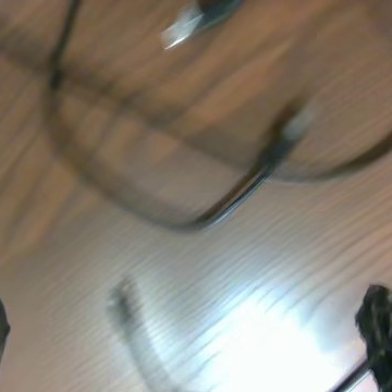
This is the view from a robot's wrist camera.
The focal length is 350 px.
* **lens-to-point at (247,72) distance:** 8.3 in
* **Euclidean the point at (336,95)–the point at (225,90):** 2.6 in
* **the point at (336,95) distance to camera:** 8.4 in
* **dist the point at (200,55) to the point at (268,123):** 2.3 in
